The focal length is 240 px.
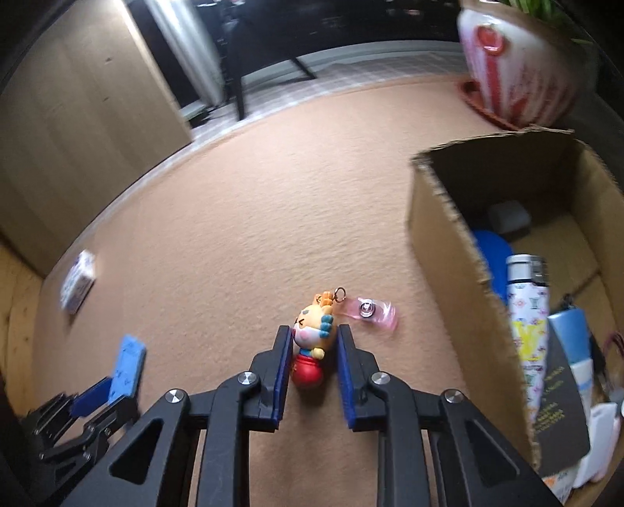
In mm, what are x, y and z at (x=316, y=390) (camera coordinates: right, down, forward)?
(2, 65, 118)

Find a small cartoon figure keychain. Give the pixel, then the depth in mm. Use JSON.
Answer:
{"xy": [312, 343], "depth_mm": 109}

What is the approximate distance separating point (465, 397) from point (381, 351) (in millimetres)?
60

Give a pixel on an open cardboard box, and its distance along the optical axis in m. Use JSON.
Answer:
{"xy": [449, 242], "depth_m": 0.080}

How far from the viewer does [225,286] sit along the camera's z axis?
0.527 ft

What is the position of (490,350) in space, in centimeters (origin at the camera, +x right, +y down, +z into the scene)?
(6.2, 2.8, 6.4)

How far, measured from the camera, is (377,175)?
171 millimetres

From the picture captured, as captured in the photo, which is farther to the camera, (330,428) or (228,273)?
(228,273)

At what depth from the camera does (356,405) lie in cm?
6.9

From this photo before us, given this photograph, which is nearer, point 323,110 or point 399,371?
point 399,371

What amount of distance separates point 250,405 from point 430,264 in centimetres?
10.3

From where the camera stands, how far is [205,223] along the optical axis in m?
0.193

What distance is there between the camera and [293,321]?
13.8 centimetres

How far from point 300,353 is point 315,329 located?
15mm

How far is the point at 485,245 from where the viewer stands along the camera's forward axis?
106 mm

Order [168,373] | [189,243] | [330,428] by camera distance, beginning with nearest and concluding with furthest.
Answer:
[330,428] < [168,373] < [189,243]

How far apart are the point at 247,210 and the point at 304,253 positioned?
0.068 metres

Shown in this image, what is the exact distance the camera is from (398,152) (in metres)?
0.178

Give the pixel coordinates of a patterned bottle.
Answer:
(527,312)

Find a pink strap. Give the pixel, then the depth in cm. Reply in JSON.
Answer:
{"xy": [373, 310], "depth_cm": 12.8}

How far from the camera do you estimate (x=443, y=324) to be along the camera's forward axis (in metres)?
0.116
